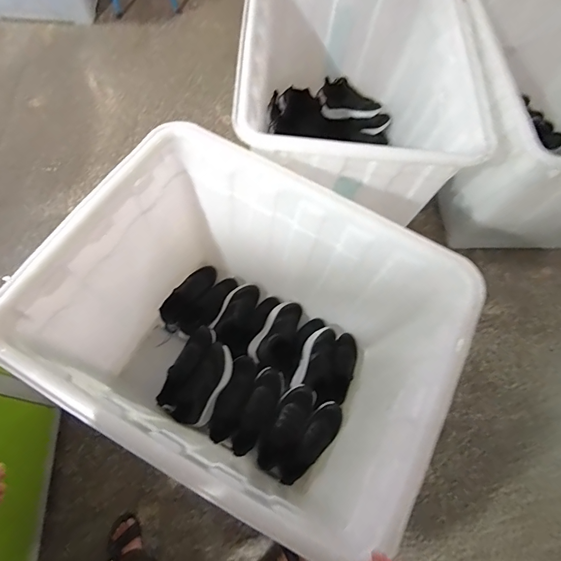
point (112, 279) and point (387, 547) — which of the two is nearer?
point (387, 547)

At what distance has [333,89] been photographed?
6.056 ft

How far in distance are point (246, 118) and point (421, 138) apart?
29.14 inches

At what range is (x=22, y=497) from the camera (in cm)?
97.0

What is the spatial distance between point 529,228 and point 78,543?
79.53 inches

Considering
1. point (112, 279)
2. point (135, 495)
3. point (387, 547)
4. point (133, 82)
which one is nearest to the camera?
point (387, 547)

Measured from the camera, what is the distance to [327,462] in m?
1.23

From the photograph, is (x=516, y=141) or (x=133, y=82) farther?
(x=133, y=82)

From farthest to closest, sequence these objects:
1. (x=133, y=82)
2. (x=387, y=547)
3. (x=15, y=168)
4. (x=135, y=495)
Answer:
(x=133, y=82), (x=15, y=168), (x=135, y=495), (x=387, y=547)

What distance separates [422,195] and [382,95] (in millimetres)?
790

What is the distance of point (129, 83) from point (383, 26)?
1.31 metres

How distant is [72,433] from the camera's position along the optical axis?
1.28 m

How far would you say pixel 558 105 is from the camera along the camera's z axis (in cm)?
184.0

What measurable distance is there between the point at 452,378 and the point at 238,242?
84.7 cm

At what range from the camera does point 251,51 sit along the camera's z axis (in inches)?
47.56

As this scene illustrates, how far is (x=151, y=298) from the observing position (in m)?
1.36

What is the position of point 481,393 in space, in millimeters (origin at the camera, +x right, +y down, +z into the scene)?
(791, 446, 1466)

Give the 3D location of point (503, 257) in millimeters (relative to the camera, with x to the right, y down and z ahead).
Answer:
(1017, -102, 1729)

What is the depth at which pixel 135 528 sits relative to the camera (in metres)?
1.19

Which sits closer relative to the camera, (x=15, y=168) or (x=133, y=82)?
(x=15, y=168)

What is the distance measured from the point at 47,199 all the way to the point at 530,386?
85.54 inches

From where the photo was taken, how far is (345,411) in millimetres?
1337

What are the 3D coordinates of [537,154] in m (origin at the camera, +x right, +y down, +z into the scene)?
(0.807, -0.395, 1.204)
